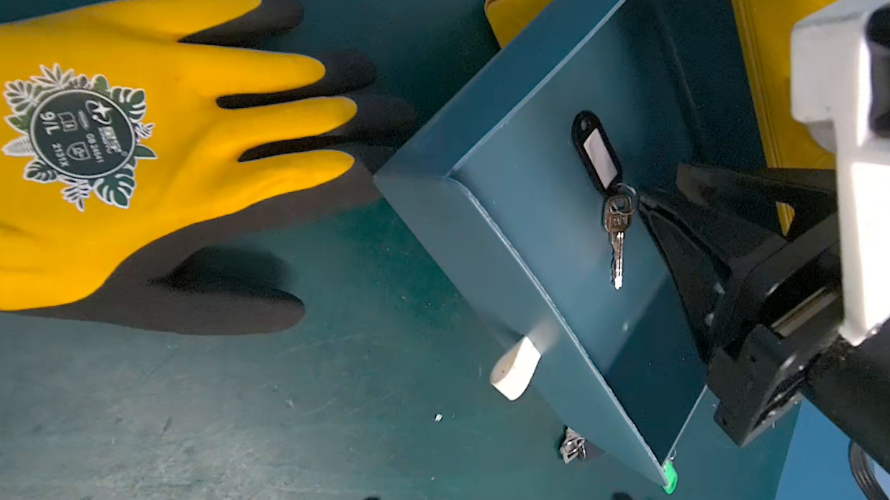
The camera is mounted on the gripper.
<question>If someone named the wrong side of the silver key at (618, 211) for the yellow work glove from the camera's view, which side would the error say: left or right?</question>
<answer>Right</answer>
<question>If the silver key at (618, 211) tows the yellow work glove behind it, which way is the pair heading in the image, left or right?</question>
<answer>Right</answer>
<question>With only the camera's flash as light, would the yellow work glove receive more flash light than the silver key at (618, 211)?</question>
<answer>Yes</answer>
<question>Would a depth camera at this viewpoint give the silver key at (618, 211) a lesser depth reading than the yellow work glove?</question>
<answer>No</answer>
